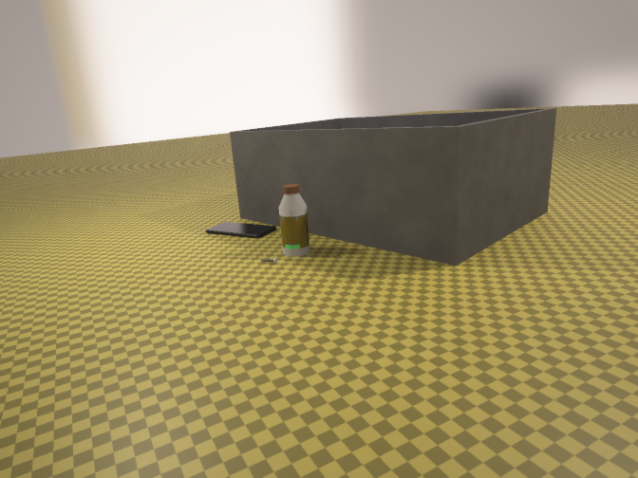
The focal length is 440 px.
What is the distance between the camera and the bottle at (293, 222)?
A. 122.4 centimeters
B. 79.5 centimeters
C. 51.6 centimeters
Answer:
B.
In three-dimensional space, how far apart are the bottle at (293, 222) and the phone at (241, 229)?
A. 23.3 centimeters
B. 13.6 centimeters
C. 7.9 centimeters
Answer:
A.
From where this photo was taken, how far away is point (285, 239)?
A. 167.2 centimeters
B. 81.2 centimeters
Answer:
B.
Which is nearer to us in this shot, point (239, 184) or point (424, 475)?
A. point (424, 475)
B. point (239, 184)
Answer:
A.
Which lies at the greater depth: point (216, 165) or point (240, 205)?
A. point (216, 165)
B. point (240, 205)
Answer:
A.
